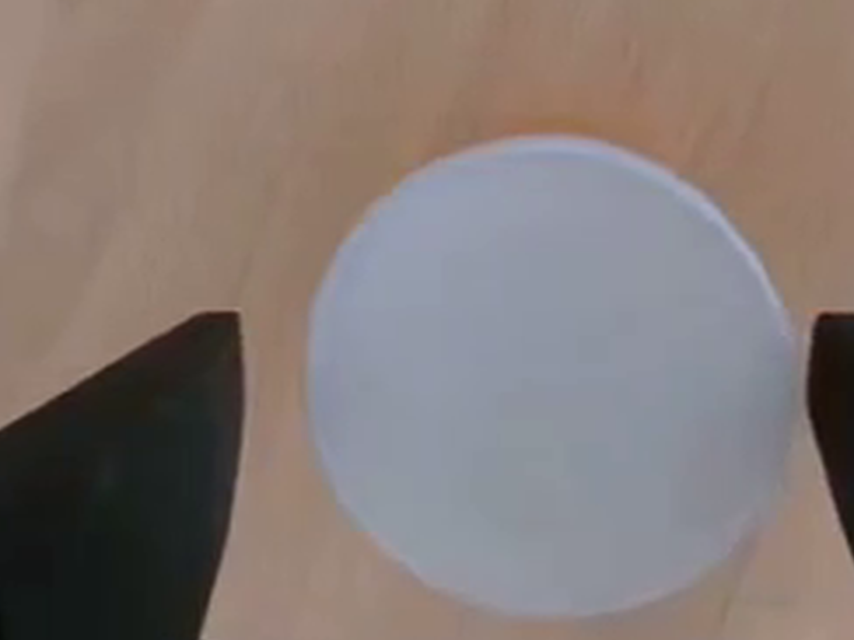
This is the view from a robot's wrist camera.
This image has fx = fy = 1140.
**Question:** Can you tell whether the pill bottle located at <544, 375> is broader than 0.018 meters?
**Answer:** yes

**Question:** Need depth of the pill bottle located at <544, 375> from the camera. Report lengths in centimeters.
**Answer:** about 10.1 centimeters

